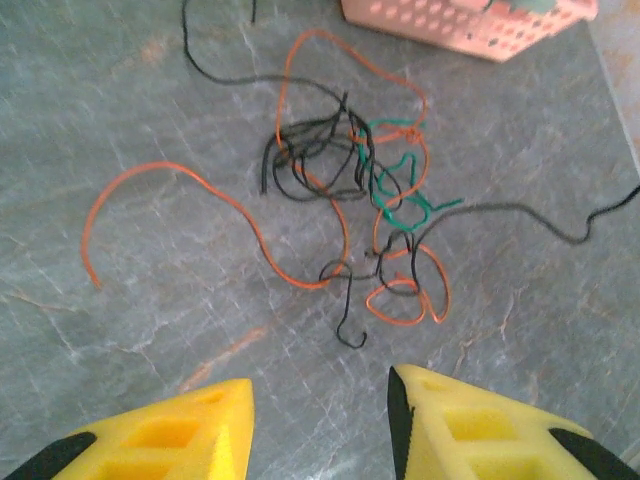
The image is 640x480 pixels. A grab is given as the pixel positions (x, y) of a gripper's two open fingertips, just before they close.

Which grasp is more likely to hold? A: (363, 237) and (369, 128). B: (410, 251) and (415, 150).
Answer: A

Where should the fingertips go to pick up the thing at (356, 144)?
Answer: [[284, 174], [389, 153]]

